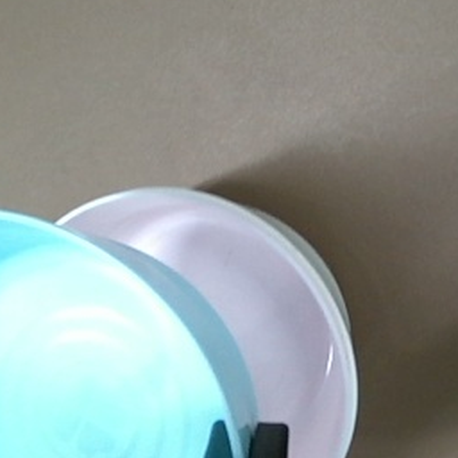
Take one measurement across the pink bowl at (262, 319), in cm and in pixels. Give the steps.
Actual size: about 11.4 cm
Edges: (145, 188), (355, 427)
Size in pixels = sqrt((355 - 145)^2 + (427 - 188)^2) = 318 px
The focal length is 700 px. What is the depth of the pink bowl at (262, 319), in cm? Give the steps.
Depth = focal length * actual size / size in pixels = 700 * 11.4 / 318 = 25.1 cm
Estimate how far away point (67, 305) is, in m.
0.184
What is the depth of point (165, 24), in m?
0.251
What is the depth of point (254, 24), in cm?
24.1
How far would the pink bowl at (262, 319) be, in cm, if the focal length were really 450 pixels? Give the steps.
Depth = focal length * actual size / size in pixels = 450 * 11.4 / 318 = 16.1 cm
